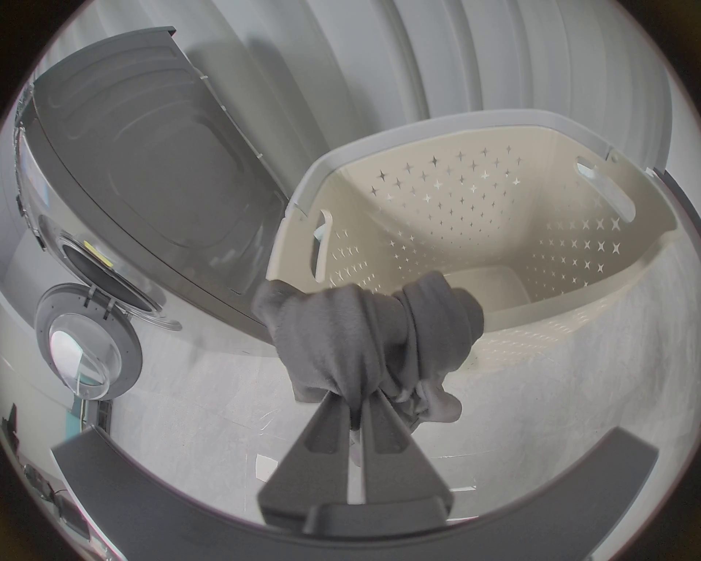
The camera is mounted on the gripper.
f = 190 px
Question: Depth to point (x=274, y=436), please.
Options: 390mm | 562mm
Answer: 390mm

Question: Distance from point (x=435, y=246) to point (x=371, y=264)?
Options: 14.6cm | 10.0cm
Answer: 14.6cm

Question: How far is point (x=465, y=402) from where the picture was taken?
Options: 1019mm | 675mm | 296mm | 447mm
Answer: 296mm

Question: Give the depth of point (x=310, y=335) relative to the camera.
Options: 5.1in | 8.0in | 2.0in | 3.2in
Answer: 3.2in

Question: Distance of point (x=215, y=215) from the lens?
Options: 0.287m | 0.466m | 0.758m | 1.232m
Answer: 0.287m

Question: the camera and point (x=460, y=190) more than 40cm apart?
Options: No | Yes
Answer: No

